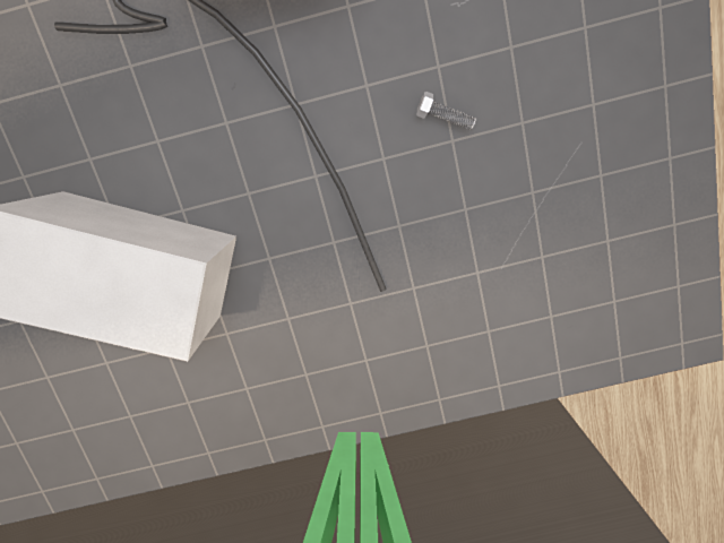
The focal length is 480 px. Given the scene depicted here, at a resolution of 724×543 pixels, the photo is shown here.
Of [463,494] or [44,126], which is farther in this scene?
[463,494]

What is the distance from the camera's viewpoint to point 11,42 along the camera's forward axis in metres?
0.270

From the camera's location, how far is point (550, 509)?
591 mm

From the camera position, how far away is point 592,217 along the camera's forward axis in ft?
1.001

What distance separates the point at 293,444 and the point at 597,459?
494mm

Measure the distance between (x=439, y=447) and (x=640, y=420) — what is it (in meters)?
0.831

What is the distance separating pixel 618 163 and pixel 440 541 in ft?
1.634

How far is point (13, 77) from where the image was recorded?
27.5cm

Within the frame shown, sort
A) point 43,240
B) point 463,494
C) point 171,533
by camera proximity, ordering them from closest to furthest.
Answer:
point 43,240
point 463,494
point 171,533

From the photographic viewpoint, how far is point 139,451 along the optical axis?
34.7 cm

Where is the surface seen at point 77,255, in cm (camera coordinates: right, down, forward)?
(-14.1, -0.8, 23.6)

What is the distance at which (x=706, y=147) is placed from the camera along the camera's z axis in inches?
11.59

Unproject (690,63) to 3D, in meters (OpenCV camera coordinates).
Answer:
(0.193, -0.122, 0.281)

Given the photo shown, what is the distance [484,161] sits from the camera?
294 mm

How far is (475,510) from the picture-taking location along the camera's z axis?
618 mm

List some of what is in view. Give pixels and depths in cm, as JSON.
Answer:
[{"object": "block", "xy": [111, 273], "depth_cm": 23.9}, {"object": "bolt", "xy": [444, 112], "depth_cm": 27.7}]

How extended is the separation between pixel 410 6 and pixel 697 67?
0.174 meters
